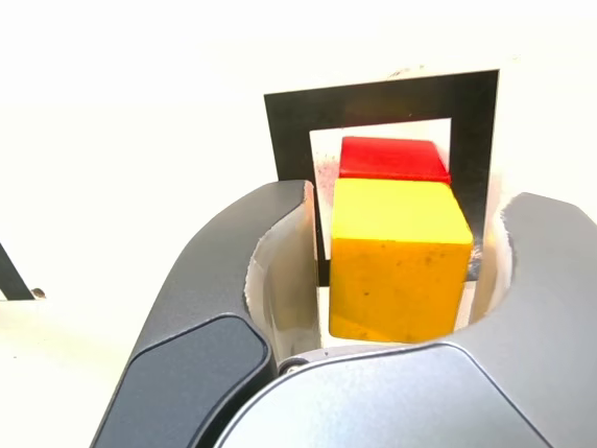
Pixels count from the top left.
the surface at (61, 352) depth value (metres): 0.284
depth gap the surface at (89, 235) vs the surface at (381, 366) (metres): 0.170
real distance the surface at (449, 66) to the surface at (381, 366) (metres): 0.143
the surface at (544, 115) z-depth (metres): 0.167
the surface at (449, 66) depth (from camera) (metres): 0.163
